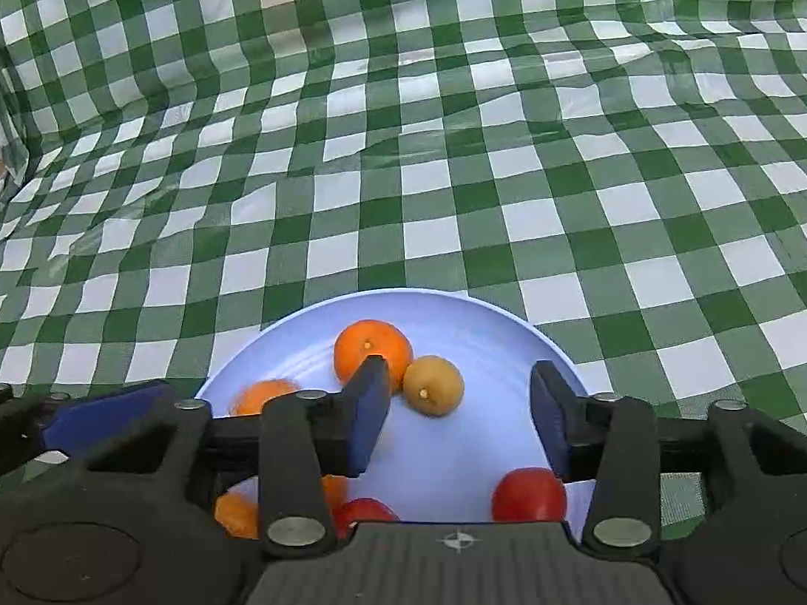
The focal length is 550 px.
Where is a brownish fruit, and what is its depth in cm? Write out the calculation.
Location: (434, 386)
Endpoints: (404, 374), (462, 399)
Apparent size = sqrt((462 - 404)^2 + (399 - 374)^2) = 63 px
True size ≈ 2.8 cm
Depth = focal length * true size / apparent size = 550 * 2.8 / 63 = 24.4 cm
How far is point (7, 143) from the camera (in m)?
0.431
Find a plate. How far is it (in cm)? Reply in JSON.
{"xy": [503, 330], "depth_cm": 25.4}
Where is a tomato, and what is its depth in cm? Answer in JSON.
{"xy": [529, 495], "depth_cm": 19.1}
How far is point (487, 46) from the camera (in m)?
0.477
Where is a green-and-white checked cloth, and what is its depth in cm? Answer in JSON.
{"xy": [540, 79], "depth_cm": 42.3}
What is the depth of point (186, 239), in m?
0.354
